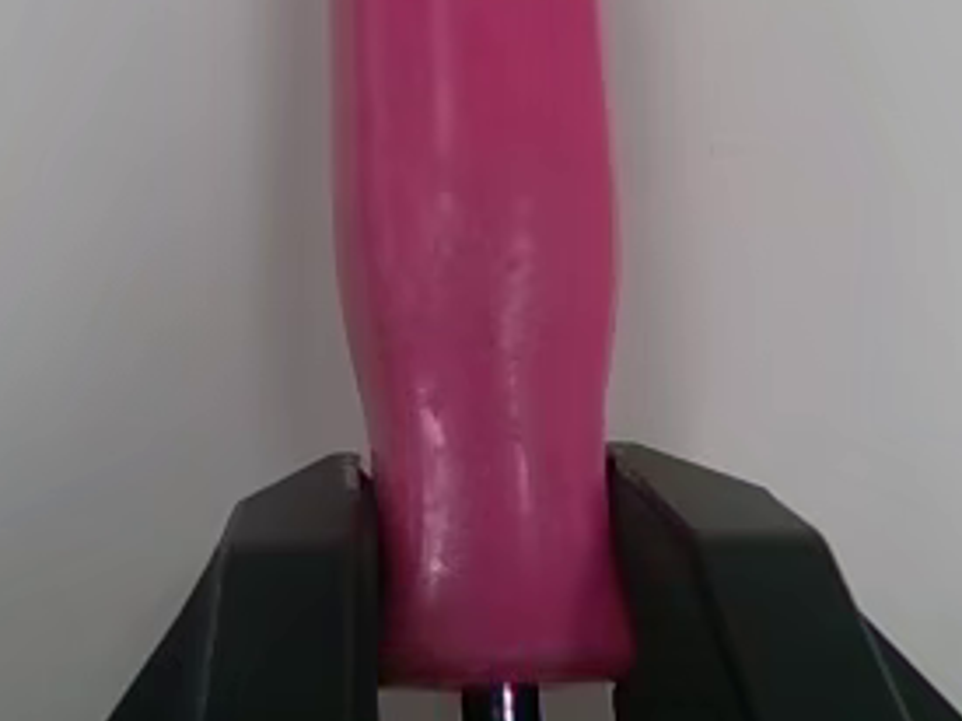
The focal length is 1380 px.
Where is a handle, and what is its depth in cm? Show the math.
Pixel: (463, 225)
Edge pixels: (336, 137), (605, 127)
Span in pixels = sqrt((605 - 336)^2 + (137 - 127)^2) = 269 px
Physical span: about 2.0 cm
Depth = focal length * physical span / span in pixels = 1380 * 2.0 / 269 = 10.3 cm
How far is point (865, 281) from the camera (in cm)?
11.5
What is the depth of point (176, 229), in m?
0.12
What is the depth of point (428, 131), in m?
0.10
